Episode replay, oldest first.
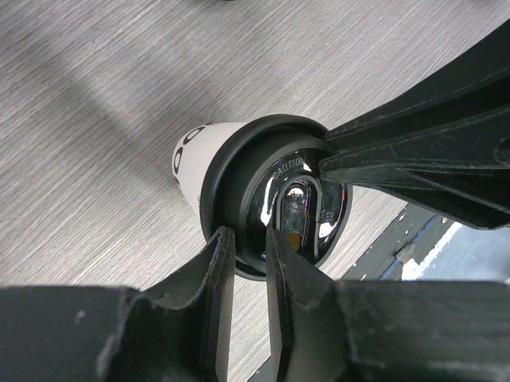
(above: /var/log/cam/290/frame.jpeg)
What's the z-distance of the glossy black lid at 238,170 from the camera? Approximately 14.1 cm.
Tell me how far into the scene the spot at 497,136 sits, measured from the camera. Approximately 9.5 cm.
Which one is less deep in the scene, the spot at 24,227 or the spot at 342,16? The spot at 24,227.
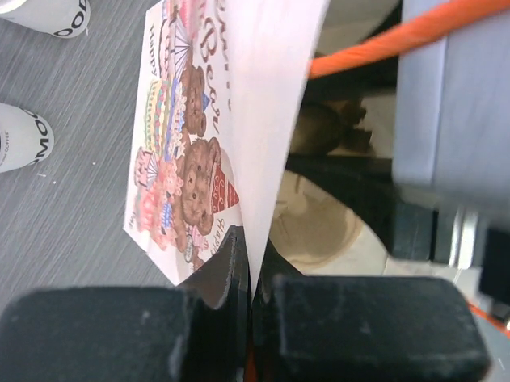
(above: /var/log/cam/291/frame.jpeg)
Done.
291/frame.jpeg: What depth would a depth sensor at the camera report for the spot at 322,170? Approximately 15.6 cm.
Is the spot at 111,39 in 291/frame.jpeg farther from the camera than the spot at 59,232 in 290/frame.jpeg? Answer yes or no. Yes.
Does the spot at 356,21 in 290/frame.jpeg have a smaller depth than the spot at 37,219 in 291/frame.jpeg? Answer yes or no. Yes.
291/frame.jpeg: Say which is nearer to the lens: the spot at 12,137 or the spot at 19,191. The spot at 12,137.
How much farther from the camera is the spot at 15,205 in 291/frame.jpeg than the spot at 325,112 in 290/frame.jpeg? 9.2 cm.
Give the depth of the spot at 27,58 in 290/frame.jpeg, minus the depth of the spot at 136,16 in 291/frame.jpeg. -17.6 cm.
